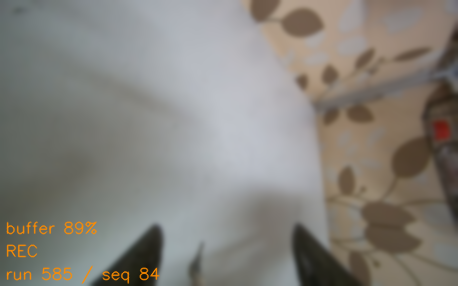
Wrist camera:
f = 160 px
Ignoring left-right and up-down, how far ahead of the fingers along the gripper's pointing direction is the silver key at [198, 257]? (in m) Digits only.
0.046
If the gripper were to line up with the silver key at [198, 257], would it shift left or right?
left
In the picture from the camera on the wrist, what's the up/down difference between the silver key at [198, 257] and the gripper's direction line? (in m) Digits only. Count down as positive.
0.101
